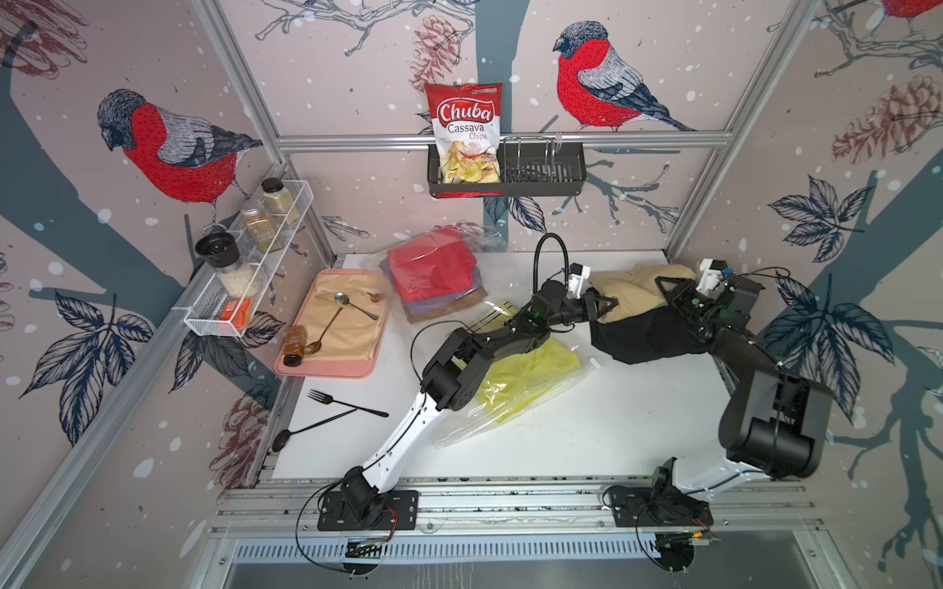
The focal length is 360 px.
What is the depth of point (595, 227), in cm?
122.8
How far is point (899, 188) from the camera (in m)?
0.583
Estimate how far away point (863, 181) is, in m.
0.634
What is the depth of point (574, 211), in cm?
118.4
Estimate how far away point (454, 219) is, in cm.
118.8
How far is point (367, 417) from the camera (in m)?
0.883
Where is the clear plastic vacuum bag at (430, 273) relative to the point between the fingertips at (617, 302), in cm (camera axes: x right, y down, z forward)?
-49.3, -7.8, 16.1
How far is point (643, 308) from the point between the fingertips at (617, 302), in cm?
6.5
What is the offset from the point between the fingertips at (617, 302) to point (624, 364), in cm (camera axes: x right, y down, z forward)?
3.8, 16.9, 4.9
